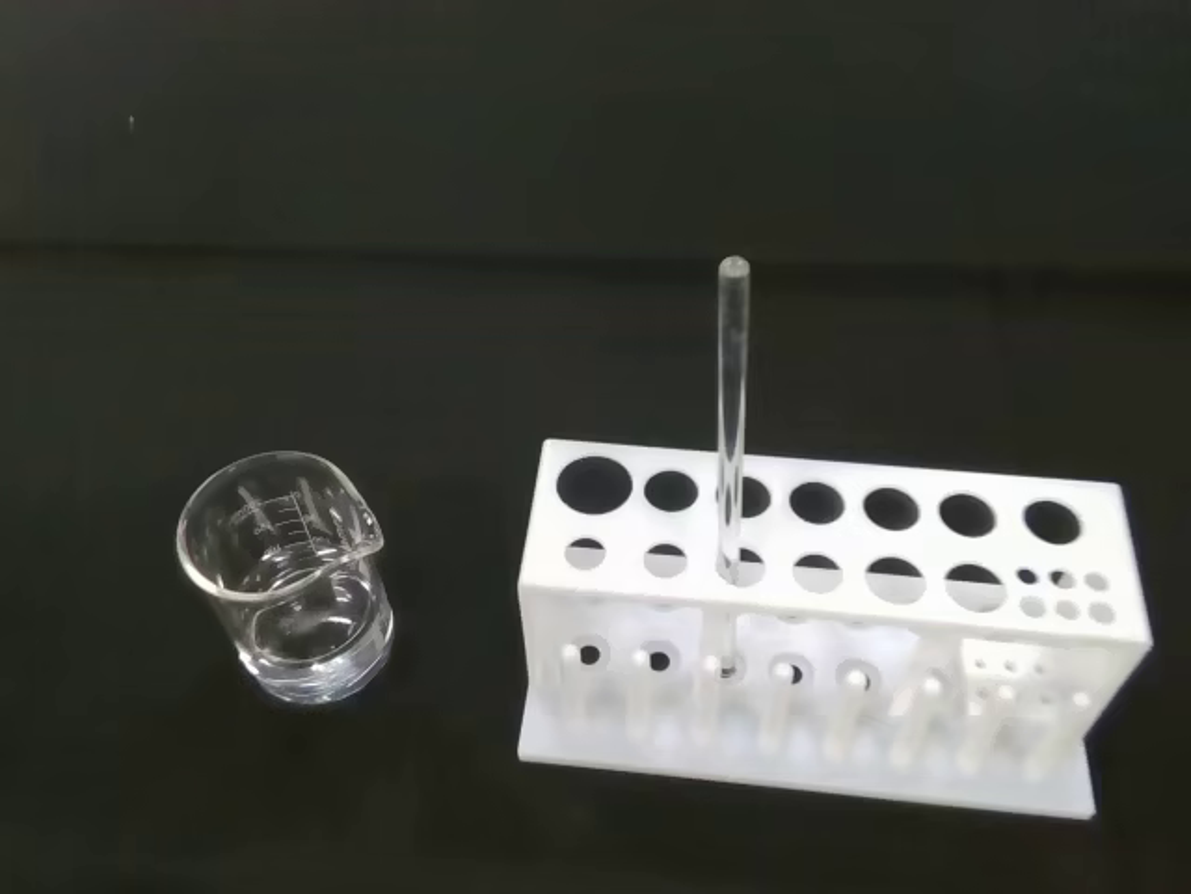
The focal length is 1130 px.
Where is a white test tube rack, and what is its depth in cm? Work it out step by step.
Pixel: (940, 624)
Opposite edges: (521, 605), (1143, 654)
Size in pixels = √((1143 - 521)² + (654 - 605)²) = 624 px
Actual size ≈ 22.5 cm
Distance = focal length · actual size / size in pixels = 1130 · 22.5 / 624 = 40.7 cm
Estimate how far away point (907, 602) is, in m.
0.415
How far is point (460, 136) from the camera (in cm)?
72.9
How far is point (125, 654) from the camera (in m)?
0.502
